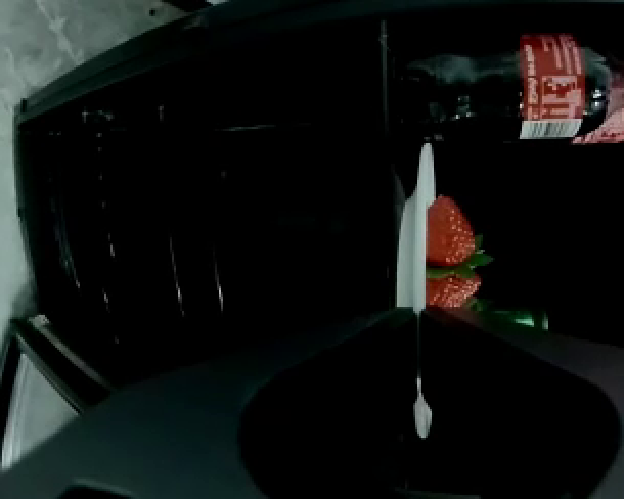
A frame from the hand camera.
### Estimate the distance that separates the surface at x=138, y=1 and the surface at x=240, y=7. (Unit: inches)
25.6 in

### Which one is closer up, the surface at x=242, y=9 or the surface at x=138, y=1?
The surface at x=242, y=9

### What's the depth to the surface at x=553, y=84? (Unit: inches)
3.8 in

